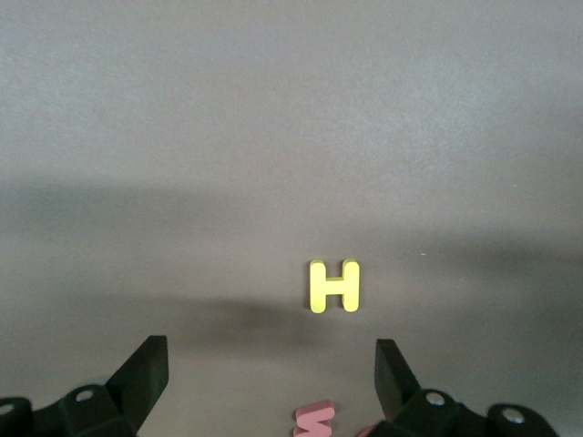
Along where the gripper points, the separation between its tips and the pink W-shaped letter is 5.7cm.
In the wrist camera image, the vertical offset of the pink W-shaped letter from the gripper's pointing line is 7.0cm down.
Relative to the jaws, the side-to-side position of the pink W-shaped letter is 2.2cm right.
